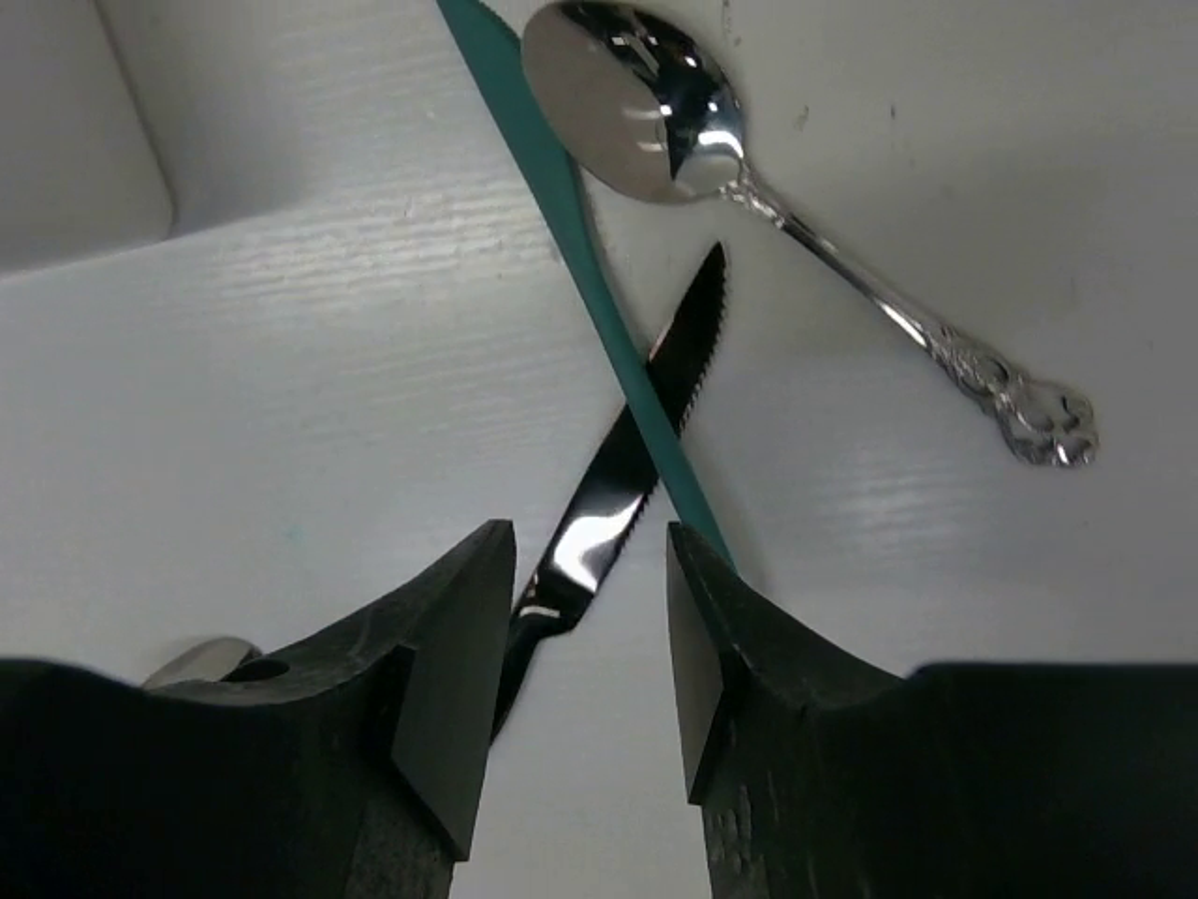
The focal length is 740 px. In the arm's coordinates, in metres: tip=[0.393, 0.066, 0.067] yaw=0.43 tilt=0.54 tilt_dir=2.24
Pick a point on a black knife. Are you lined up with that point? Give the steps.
Black knife: at (609, 501)
Spot straight below the gripper: (622, 449)
Gap right in the image ≈ -0.004 m
Gap up in the image ≈ -0.015 m
Image right, in the arm's axes = (cos(yaw), sin(yaw)) = (cos(0.43), sin(0.43)) = (0.909, 0.417)
Image up, in the arm's axes = (-sin(yaw), cos(yaw)) = (-0.417, 0.909)
Move = gap right · image right + gap up · image up = -0.004 · (0.909, 0.417) + (-0.015) · (-0.417, 0.909) = (0.003, -0.015) m
Goal = tip + move = (0.393, 0.066) + (0.003, -0.015) = (0.396, 0.051) m
Distance to move = √(0.003² + (-0.015)²) = 0.015 m
Lined up (within 0.02 m)? 0.015 < 0.02, so yes
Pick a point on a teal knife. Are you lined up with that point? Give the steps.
Teal knife: at (489, 45)
Spot straight below the gripper: (622, 449)
Gap right in the image ≈ -0.030 m
Gap up in the image ≈ 0.097 m
Image right, in the arm's axes = (cos(yaw), sin(yaw)) = (cos(0.43), sin(0.43)) = (0.909, 0.417)
Image up, in the arm's axes = (-sin(yaw), cos(yaw)) = (-0.417, 0.909)
Move = gap right · image right + gap up · image up = -0.030 · (0.909, 0.417) + 0.097 · (-0.417, 0.909) = (-0.068, 0.076) m
Goal = tip + move = (0.393, 0.066) + (-0.068, 0.076) = (0.325, 0.142) m
Distance to move = √((-0.068)² + 0.076²) = 0.102 m
Lined up (within 0.02 m)? 0.102 ≥ 0.02, so no
